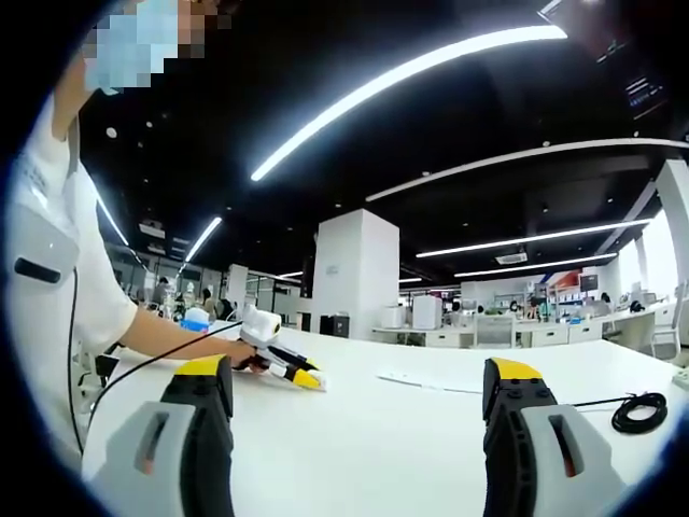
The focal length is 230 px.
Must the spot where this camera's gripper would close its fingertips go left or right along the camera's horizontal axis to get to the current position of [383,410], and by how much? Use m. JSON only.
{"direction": "right", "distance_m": 0.030}

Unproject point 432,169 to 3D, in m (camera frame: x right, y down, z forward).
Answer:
(0.986, -1.231, 2.726)

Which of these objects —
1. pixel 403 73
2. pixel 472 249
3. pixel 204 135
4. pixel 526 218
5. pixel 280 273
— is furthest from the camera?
pixel 280 273

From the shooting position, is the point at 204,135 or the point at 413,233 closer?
the point at 204,135

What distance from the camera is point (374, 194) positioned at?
134.80 inches

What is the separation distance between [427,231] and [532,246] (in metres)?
2.92

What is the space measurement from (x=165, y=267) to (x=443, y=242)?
24.807 feet

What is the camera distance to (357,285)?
130.02 inches

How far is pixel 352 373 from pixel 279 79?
2.35 meters

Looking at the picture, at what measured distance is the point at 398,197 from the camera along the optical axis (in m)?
3.47

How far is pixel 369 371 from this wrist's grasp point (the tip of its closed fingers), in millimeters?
511

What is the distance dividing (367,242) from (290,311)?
270.8 cm

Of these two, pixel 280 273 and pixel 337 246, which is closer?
pixel 337 246

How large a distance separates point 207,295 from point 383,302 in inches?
170.47

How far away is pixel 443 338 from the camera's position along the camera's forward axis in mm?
2257

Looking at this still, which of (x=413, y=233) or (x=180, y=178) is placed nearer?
(x=180, y=178)

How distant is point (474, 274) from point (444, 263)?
874mm

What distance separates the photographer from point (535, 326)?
64.37 inches

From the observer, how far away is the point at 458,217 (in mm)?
3798

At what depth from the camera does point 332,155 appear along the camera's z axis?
263.4 centimetres

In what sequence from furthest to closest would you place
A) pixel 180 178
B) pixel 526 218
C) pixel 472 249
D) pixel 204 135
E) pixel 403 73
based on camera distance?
pixel 472 249, pixel 526 218, pixel 180 178, pixel 204 135, pixel 403 73

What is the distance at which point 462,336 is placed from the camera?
7.069 ft

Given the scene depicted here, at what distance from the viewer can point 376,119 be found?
6.701 feet

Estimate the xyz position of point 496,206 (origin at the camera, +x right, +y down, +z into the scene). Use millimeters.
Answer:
(2358, -957, 3264)

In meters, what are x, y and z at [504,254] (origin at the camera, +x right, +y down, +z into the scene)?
(3.724, -0.204, 4.932)

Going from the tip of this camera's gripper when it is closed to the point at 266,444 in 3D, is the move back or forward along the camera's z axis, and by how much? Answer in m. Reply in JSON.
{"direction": "forward", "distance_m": 0.043}

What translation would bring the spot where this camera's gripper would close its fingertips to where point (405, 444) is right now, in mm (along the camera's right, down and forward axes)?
(43, 152, 67)
